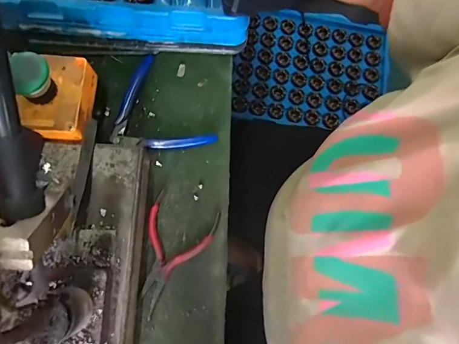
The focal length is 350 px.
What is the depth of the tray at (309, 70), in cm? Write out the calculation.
Opposite edges: (232, 70), (388, 70)
Actual size parallel to the image plane ≈ 32.6 cm
Size in pixels = 388 − 232 = 156 px
Depth = focal length × actual size ÷ size in pixels = 350 × 32.6 ÷ 156 = 73.1 cm
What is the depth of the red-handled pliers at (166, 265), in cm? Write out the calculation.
Opposite edges: (164, 189), (147, 320)
Actual size parallel to the image plane ≈ 13.5 cm
Size in pixels = √((164 − 147)² + (320 − 189)²) = 132 px
Depth = focal length × actual size ÷ size in pixels = 350 × 13.5 ÷ 132 = 35.8 cm
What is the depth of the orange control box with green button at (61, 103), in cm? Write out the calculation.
Opposite edges: (56, 55), (56, 140)
Actual size parallel to the image plane ≈ 7.9 cm
Size in pixels = 140 − 55 = 85 px
Depth = focal length × actual size ÷ size in pixels = 350 × 7.9 ÷ 85 = 32.5 cm
